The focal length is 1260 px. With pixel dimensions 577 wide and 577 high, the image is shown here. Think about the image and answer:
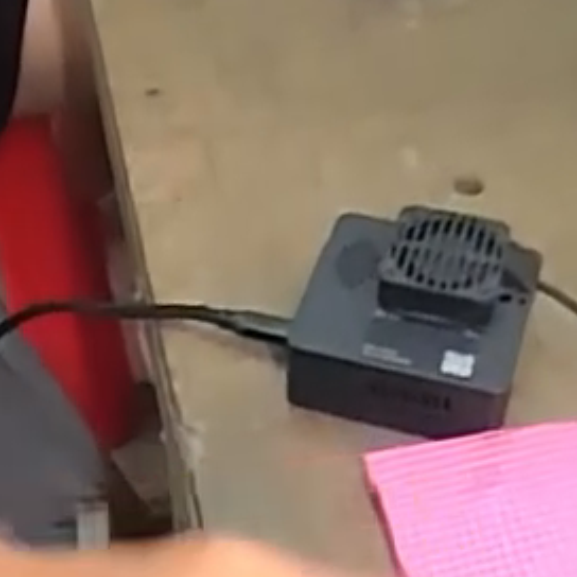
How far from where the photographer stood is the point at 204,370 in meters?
0.469

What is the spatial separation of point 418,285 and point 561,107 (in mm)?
179

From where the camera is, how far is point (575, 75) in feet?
1.932

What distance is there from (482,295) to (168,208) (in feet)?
0.507

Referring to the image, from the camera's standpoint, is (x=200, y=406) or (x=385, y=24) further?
(x=385, y=24)

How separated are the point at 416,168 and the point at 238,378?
0.131 m

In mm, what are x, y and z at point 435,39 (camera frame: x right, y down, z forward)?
(68, -114, 596)

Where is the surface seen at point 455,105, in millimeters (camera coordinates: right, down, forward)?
(74, -81, 574)

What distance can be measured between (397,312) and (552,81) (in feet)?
0.652

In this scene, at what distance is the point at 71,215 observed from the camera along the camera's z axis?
136.7 centimetres

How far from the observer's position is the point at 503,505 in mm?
410

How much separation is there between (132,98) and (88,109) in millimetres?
685

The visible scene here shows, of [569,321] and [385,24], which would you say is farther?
[385,24]

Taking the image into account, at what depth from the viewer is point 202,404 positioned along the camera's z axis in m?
0.467

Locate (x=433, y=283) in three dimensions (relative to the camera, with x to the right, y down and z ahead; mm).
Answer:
(49, -2, 434)

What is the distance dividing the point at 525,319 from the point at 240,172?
0.141 metres

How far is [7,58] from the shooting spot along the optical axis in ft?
3.099

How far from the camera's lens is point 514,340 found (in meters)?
0.438

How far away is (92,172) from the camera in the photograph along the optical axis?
4.323ft

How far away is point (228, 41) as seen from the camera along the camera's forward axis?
58.1 centimetres
